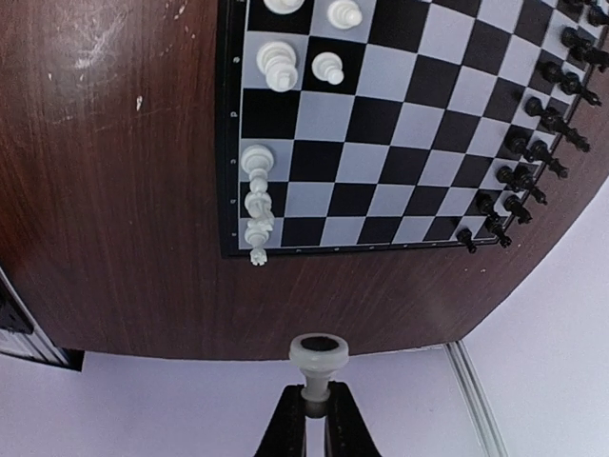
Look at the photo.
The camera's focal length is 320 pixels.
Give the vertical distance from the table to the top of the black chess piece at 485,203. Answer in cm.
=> roughly 2.7 centimetres
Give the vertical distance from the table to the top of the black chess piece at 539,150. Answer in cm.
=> roughly 5.4 centimetres
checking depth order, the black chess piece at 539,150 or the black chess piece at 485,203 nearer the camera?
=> the black chess piece at 539,150
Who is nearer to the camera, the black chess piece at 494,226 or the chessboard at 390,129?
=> the chessboard
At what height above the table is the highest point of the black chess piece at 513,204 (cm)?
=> roughly 4.6 centimetres
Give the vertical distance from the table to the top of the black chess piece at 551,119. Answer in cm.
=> roughly 5.8 centimetres
